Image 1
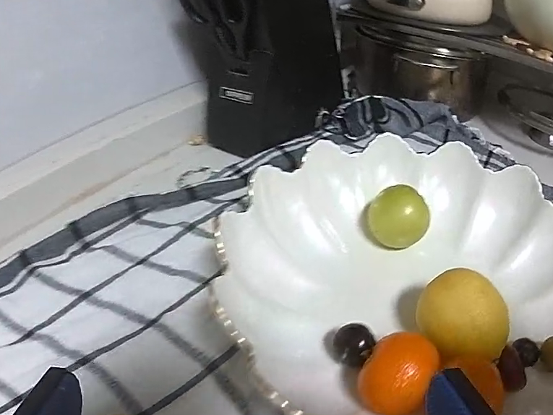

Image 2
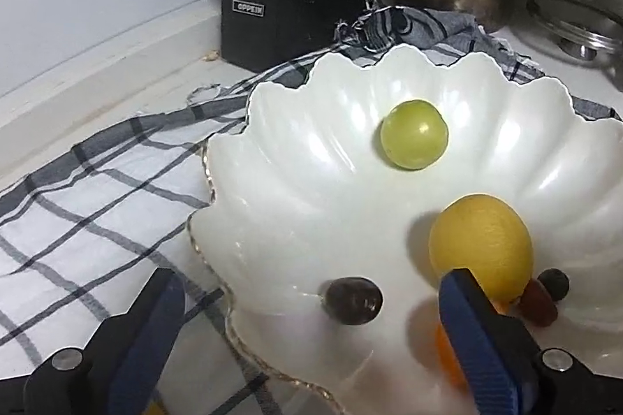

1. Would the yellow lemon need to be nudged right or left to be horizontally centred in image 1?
left
